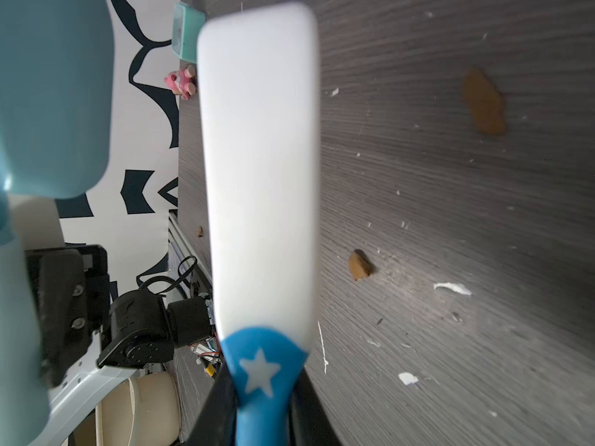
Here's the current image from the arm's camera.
<question>For this image, determine the depth of the white-headed brush at 262,173. Answer in a sentence.</question>
<answer>Along the camera's viewing axis, the white-headed brush at 262,173 is 5.6 centimeters out.</answer>
<question>Distance to the point at 164,108 exceeds distance to the point at 495,133 by how much? Answer in a sentence.</question>
<answer>The point at 164,108 is more remote from the camera than the point at 495,133 by 36.9 centimeters.</answer>
<question>Compare the depth of the point at 427,65 and the point at 355,49. Which is farther? Answer in a sentence.</question>
<answer>For the point at 427,65 versus the point at 355,49, the deeper object is the point at 355,49.</answer>
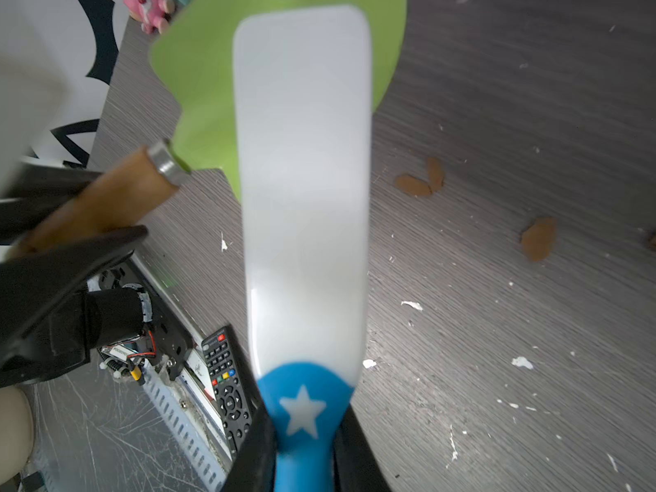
<question>For this image, determine the depth of the white brush at 304,192. Answer in a sentence.</question>
<answer>Along the camera's viewing axis, the white brush at 304,192 is 6.5 centimeters out.</answer>
<question>Compare the depth of the point at 39,265 and the point at 554,331. Which is farther? Answer in a sentence.</question>
<answer>For the point at 39,265 versus the point at 554,331, the deeper object is the point at 554,331.</answer>
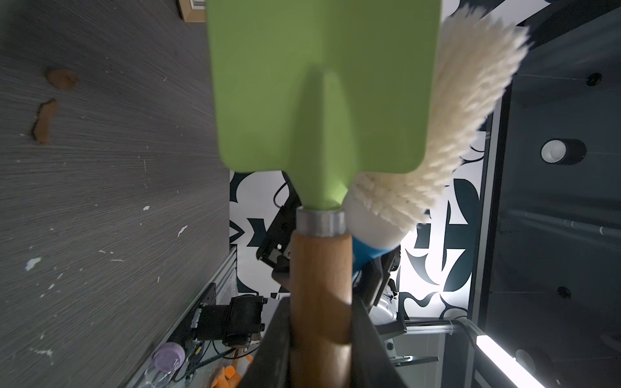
<question>For this image, determine the depth of the point at 352,117. Answer in a sentence.</question>
<answer>Along the camera's viewing axis, the point at 352,117 is 6.6 centimeters out.</answer>
<question>Compare the depth of the point at 64,251 and the point at 346,374. Which is farther? Answer in a sentence.</question>
<answer>For the point at 64,251 versus the point at 346,374, the deeper object is the point at 64,251.</answer>
